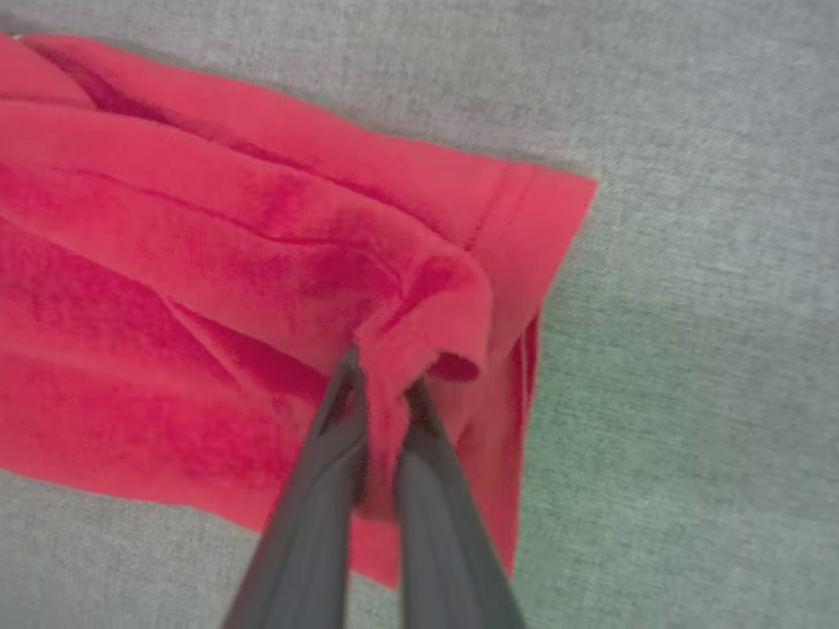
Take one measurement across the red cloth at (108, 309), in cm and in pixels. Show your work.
Physical span: about 11.8 cm
Edges: (59, 483), (177, 69)
Span in the image = sqrt((177 - 59)^2 + (483 - 69)^2) = 430 px
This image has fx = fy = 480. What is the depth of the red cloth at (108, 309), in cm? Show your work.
Distance from the camera = focal length * physical span / span in the image = 480 * 11.8 / 430 = 13.2 cm
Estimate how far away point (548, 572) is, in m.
0.121
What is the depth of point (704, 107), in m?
0.113
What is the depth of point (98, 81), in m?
0.126
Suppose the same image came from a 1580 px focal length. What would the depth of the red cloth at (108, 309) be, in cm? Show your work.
Distance from the camera = focal length * physical span / span in the image = 1580 * 11.8 / 430 = 43.4 cm
